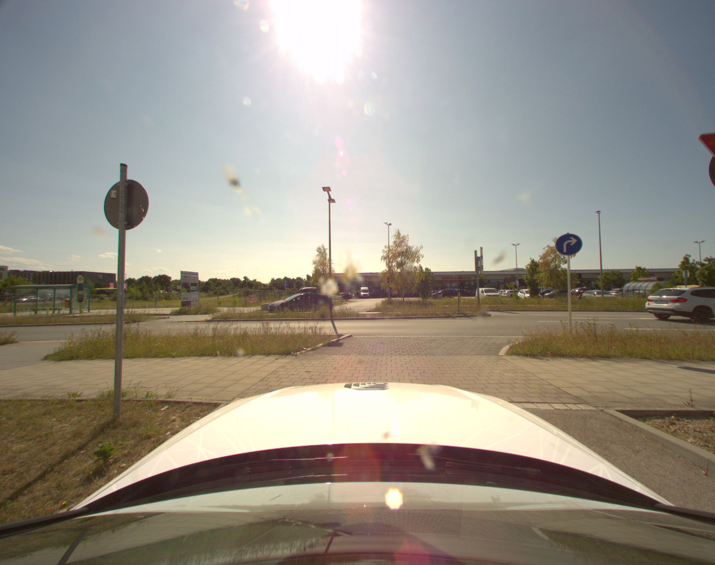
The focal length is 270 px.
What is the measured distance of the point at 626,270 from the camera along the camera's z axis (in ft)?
228

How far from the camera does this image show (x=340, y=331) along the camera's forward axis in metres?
10.6

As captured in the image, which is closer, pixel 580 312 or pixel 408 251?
pixel 580 312

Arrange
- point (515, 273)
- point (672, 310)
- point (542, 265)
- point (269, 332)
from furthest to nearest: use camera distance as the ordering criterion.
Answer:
point (515, 273)
point (542, 265)
point (672, 310)
point (269, 332)

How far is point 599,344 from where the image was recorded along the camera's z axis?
667 centimetres

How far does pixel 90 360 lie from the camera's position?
6.53 metres

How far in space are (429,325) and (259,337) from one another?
22.1 feet

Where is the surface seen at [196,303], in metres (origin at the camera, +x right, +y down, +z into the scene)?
(-14.52, 1.93, 23.45)

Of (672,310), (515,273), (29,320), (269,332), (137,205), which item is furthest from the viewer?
(515,273)

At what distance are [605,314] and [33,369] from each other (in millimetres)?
23648

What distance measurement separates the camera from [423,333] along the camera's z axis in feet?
32.0

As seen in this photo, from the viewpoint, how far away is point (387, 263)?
1147 inches

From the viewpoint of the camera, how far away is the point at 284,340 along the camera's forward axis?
7.09m

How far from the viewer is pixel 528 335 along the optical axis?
6782 mm

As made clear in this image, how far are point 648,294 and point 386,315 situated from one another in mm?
12439

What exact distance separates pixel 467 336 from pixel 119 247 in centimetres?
882

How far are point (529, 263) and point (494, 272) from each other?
40.4m

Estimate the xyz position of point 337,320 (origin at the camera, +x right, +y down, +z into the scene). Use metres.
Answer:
(-1.29, 2.01, 13.76)

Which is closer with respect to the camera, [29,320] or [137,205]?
[137,205]

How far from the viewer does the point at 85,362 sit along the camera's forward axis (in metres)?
6.23

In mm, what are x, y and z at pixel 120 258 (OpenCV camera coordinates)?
(-2792, -257, 3092)

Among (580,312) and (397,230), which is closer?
(580,312)

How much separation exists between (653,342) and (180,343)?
39.5 ft
